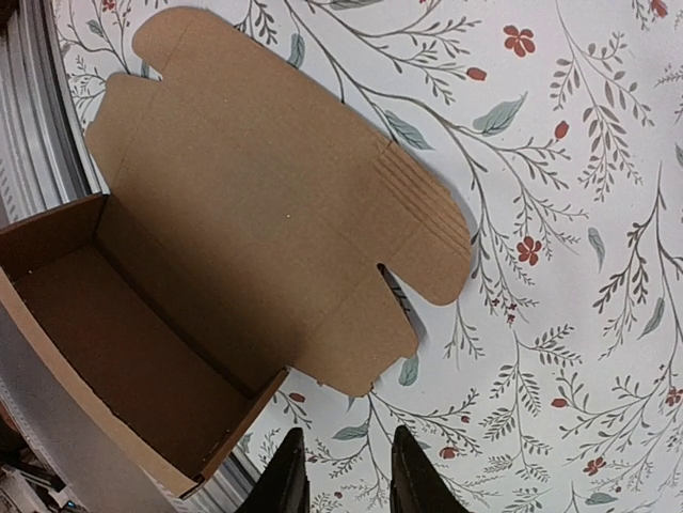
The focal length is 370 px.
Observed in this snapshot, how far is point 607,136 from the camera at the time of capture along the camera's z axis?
14.1cm

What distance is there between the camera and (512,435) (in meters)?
0.198

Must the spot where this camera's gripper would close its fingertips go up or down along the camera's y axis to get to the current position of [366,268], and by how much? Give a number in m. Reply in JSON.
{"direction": "up", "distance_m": 0.045}

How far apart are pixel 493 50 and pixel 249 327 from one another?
8.15 inches

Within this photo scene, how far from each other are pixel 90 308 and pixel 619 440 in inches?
14.66

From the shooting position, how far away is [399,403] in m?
0.210

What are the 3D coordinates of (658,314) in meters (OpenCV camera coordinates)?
(0.184, 0.035, 0.155)

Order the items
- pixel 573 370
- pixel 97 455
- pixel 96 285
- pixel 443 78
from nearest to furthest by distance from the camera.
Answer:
pixel 443 78, pixel 573 370, pixel 96 285, pixel 97 455

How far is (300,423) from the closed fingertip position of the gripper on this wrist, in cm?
15.8

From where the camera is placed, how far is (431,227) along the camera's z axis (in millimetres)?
176

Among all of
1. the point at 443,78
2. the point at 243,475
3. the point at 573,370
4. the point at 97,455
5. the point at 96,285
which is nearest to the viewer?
the point at 443,78

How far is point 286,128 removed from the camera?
0.180m

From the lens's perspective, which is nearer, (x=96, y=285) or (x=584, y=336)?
(x=584, y=336)

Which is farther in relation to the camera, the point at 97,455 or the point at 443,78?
the point at 97,455

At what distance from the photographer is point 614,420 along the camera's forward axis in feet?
0.583

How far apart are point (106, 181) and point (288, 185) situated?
0.145 meters

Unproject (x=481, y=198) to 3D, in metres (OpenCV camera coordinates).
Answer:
(0.067, -0.027, 0.167)

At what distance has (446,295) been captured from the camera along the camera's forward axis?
183 mm

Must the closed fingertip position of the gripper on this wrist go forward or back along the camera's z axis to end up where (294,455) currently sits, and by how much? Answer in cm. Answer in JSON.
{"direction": "back", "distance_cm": 1.7}

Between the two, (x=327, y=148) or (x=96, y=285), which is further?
(x=96, y=285)

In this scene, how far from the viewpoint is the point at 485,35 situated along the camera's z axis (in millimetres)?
145

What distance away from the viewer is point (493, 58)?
147mm

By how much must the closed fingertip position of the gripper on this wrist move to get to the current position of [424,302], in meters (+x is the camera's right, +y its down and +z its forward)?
(0.042, -0.027, 0.096)

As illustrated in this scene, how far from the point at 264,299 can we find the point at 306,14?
162 mm

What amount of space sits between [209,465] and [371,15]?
0.233 metres

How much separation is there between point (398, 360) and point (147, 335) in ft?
0.545

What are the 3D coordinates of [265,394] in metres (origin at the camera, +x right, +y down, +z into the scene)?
(-0.045, 0.081, 0.196)
